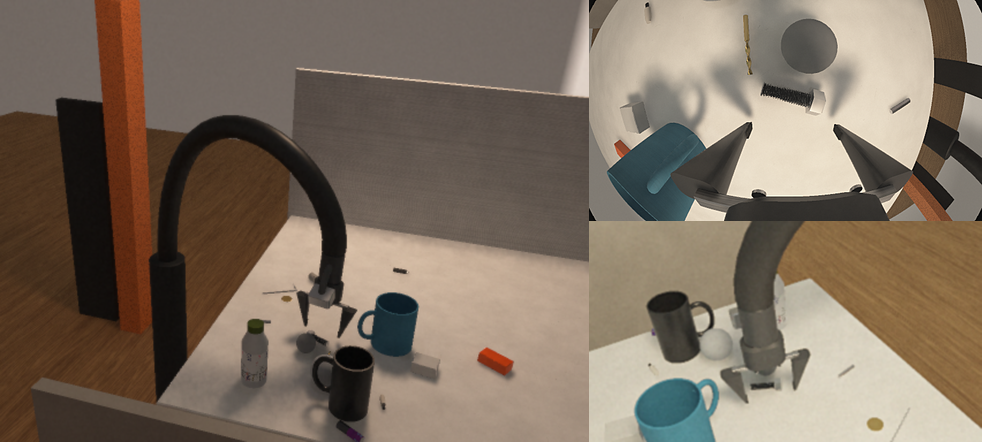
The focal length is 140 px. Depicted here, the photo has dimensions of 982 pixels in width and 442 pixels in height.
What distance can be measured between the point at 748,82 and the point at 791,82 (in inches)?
1.49

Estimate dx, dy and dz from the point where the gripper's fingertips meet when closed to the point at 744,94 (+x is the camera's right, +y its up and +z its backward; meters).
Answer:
(-0.044, 0.028, -0.001)

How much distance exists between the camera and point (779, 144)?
13.5cm

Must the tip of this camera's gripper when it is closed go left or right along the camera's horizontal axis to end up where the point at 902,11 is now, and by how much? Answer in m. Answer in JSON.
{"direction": "right", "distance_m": 0.134}

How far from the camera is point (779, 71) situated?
0.367 ft

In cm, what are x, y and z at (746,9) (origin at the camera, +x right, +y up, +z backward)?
(-3.4, 8.7, -9.2)

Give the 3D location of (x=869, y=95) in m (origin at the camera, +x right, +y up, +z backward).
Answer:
(0.087, 0.015, -0.122)

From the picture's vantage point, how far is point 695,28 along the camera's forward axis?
0.093 metres

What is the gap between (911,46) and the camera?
103 millimetres

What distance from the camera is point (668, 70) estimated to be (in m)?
0.104

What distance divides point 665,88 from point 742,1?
123 millimetres

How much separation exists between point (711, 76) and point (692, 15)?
69mm

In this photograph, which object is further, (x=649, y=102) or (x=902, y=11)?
(x=649, y=102)

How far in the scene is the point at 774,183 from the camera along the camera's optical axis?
0.504 feet

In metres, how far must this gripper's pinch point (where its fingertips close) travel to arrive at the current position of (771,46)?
0.070

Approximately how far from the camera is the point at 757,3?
0.297ft

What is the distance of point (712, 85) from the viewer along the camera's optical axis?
0.113 meters

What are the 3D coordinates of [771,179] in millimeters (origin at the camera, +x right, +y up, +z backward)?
(-17, -84, -151)

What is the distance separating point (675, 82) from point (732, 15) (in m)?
0.089

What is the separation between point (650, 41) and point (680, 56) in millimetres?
62

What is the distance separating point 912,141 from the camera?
0.148 metres

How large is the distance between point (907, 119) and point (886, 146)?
50mm
